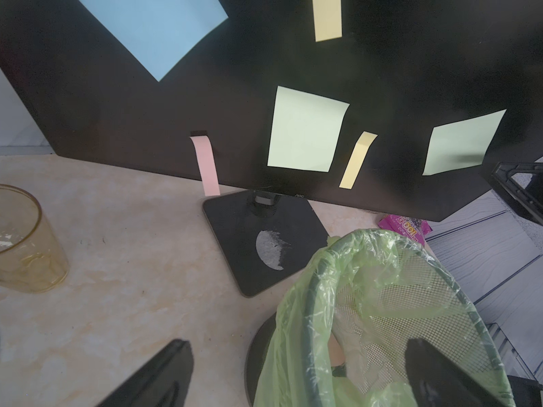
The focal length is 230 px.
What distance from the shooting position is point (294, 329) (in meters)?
0.18

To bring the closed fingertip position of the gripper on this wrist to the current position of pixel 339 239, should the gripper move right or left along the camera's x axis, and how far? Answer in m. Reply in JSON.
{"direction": "right", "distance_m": 0.062}

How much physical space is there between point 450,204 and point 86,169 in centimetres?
65.7

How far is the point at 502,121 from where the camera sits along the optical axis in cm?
25.0

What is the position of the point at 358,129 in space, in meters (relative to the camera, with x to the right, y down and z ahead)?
(0.099, -0.078, 0.251)

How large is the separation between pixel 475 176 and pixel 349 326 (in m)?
0.30

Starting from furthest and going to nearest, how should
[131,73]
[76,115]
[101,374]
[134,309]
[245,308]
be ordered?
[245,308] > [134,309] > [101,374] > [76,115] > [131,73]

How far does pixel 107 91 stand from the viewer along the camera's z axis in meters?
0.22

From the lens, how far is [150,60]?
0.649ft

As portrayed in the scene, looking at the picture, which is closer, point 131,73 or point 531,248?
point 131,73

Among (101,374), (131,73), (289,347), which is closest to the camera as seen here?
(289,347)

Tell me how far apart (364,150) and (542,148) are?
25.2 cm

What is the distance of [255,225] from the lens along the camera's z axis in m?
0.48

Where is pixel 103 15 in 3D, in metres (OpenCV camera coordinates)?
(-0.117, -0.123, 0.175)

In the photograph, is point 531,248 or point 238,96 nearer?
point 238,96

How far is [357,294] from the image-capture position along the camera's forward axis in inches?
12.71

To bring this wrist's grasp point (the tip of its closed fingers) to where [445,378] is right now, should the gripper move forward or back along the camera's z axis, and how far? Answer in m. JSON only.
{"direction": "back", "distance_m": 0.030}

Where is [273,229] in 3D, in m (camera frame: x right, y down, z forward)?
(0.007, 0.054, 0.496)

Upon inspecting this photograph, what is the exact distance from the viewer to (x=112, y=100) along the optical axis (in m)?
0.23

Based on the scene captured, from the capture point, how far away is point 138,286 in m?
0.37

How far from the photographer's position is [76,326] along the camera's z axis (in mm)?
325

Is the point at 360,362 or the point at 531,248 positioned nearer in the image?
the point at 360,362

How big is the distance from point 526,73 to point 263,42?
0.25m

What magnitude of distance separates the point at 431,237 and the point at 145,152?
858 mm

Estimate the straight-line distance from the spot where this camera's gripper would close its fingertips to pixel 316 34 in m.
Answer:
0.19

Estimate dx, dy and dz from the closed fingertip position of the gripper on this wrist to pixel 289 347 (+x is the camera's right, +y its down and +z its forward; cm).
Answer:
(0.7, 5.3, 8.3)
